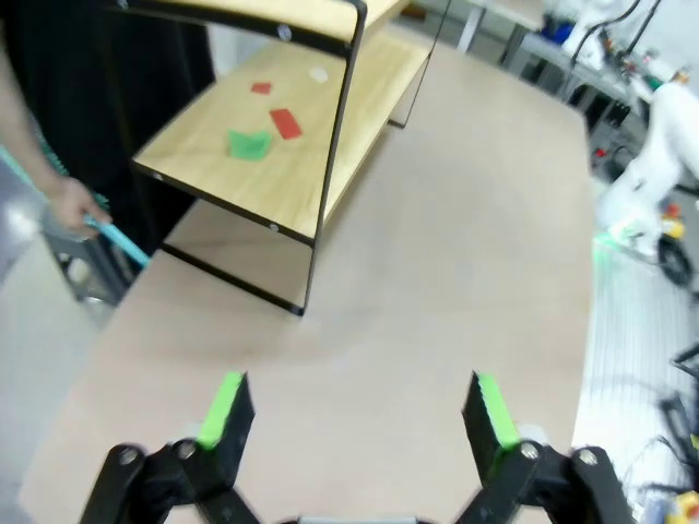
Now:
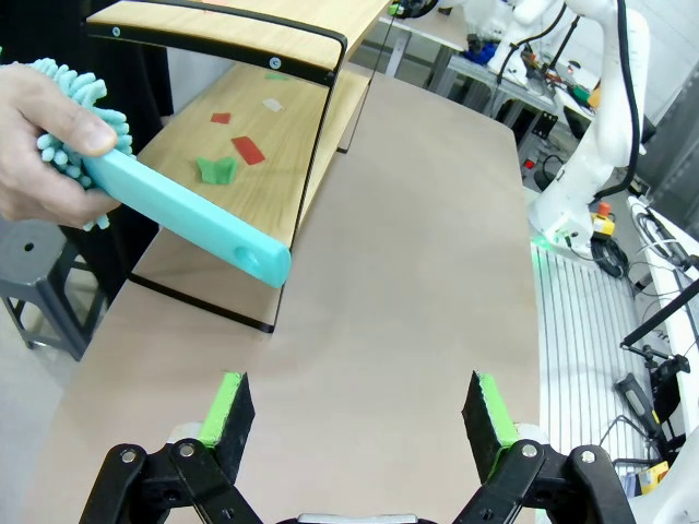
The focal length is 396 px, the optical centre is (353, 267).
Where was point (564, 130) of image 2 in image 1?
[636, 121]
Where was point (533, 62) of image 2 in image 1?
[608, 49]
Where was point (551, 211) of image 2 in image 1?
[617, 207]
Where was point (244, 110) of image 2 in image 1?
[286, 80]
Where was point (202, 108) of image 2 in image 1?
[243, 77]
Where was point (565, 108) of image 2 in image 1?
[638, 99]
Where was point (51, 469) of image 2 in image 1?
[65, 433]
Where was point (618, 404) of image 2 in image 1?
[659, 422]
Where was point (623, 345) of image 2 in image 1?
[672, 361]
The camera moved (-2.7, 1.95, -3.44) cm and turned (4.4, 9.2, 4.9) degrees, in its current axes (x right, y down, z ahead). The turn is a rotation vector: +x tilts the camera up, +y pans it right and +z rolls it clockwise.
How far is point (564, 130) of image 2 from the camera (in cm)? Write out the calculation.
Same point in image 1: (636, 121)
Lens distortion: too large to triangulate
Estimated depth ≈ 328.7 cm
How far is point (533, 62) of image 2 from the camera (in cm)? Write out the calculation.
Same point in image 1: (608, 49)
Lens distortion: too large to triangulate
Estimated depth ≈ 199.5 cm
